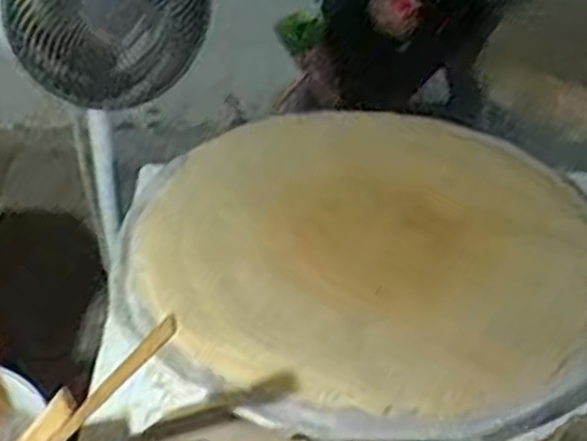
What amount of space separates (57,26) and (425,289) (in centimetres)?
62.8

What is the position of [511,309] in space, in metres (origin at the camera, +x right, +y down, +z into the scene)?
(0.285, 0.117, 1.107)

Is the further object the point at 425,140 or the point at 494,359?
the point at 425,140

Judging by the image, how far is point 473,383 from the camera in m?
1.042

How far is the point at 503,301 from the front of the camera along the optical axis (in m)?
1.113

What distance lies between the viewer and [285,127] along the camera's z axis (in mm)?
1297

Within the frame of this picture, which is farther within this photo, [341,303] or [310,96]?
[310,96]

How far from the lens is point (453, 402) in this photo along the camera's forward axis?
104.0cm

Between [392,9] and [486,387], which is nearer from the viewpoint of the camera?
[486,387]

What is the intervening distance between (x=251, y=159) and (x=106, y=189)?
286mm

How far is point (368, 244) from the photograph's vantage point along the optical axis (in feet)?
3.657

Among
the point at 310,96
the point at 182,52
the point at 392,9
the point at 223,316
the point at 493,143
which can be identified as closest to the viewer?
the point at 223,316

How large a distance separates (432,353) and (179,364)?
1.029ft

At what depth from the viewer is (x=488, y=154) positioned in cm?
134.9

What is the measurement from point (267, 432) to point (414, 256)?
1.092 ft

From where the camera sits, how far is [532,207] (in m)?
1.275

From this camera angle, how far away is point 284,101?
8.768ft

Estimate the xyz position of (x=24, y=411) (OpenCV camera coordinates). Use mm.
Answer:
(-318, 225, 984)

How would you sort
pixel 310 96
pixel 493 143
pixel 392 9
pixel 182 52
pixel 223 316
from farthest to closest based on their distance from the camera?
pixel 310 96 → pixel 392 9 → pixel 493 143 → pixel 182 52 → pixel 223 316

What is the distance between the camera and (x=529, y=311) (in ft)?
3.615

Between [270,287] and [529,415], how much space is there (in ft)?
1.134

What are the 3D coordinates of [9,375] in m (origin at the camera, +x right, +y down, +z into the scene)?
(-0.340, 0.185, 0.997)

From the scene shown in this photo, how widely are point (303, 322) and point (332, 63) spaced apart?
1.574 metres
